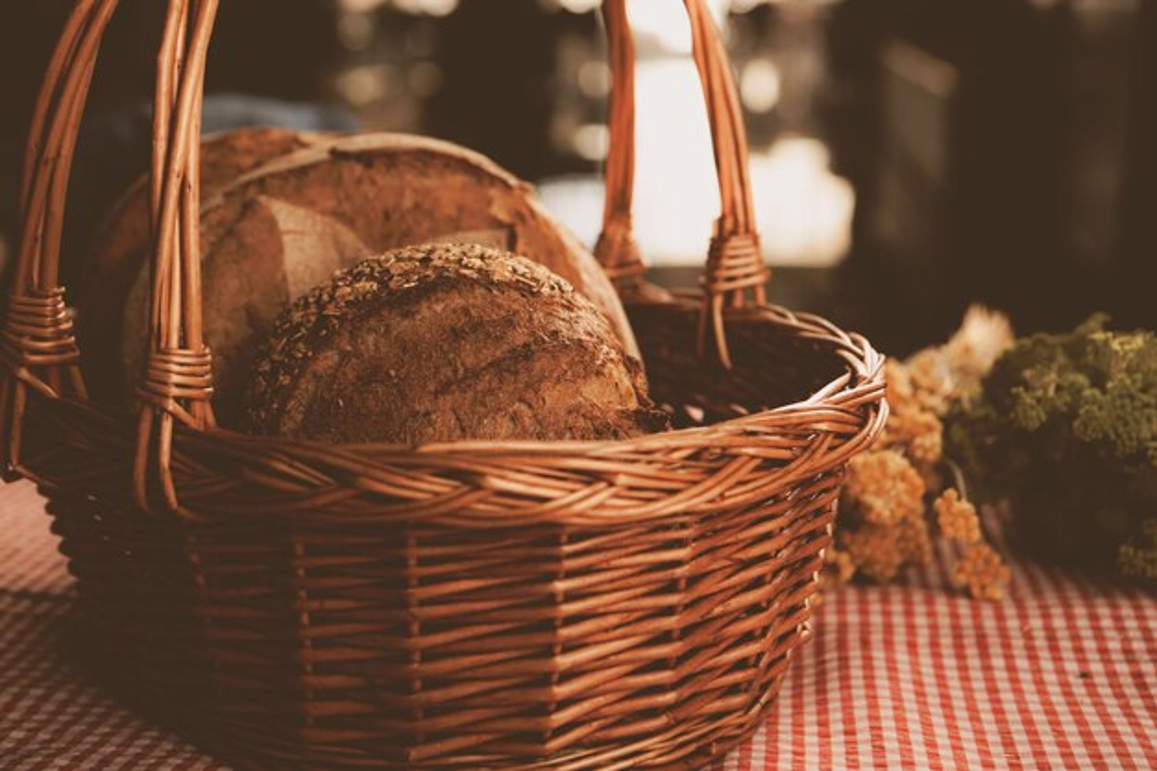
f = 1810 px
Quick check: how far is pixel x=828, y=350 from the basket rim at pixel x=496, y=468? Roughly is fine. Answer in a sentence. Going straight from pixel x=828, y=350 to the basket rim at pixel x=496, y=468 covers 29cm.
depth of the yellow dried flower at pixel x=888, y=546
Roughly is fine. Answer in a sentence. From the viewpoint of this photo, the yellow dried flower at pixel x=888, y=546 is 106cm away.
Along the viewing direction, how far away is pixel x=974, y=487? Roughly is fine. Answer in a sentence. The camera sees pixel x=974, y=487 at a depth of 109cm.
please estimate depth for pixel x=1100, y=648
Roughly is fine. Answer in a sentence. Pixel x=1100, y=648 is at a depth of 99cm.
